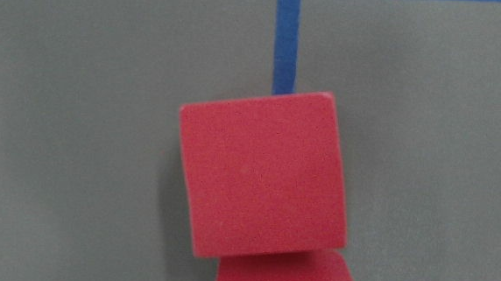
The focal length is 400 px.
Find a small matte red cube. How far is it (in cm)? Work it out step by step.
Position in the image: (263, 162)
Opposite edges: (256, 98), (270, 252)
Apparent span = √((270 - 256)² + (252 - 98)²) = 155 px
True span ≈ 5.0 cm
Depth = focal length × true span / apparent span = 400 × 5.0 / 155 = 12.9 cm
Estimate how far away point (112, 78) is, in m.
0.180
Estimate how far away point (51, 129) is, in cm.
18.3
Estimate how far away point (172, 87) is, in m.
0.179
